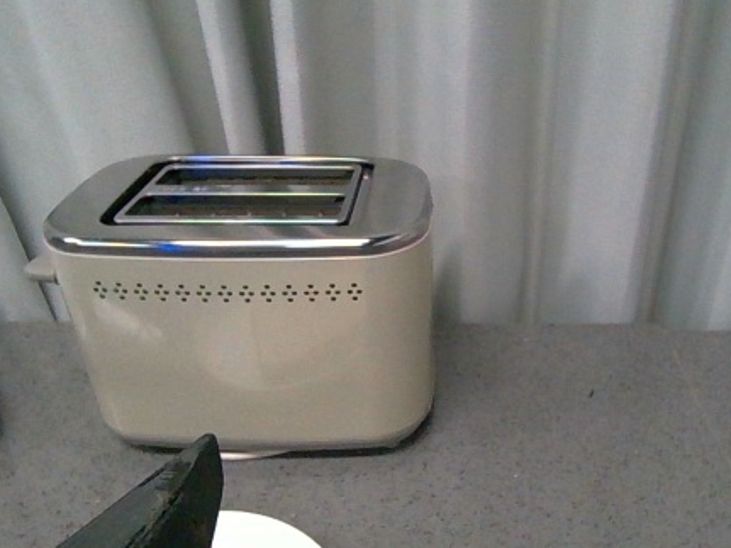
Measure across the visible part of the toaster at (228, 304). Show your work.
True span ≈ 23.7 cm
Opposite edges: (66, 304), (431, 304)
Apparent span = 431 - 66 = 365 px
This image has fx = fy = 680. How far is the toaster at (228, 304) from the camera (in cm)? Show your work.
Distance from the camera = focal length * true span / apparent span = 680 * 23.7 / 365 = 44.2 cm
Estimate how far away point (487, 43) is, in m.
0.542
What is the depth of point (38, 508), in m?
0.459
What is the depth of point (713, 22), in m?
0.556
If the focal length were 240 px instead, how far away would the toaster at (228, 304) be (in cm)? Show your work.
Distance from the camera = focal length * true span / apparent span = 240 * 23.7 / 365 = 15.6 cm
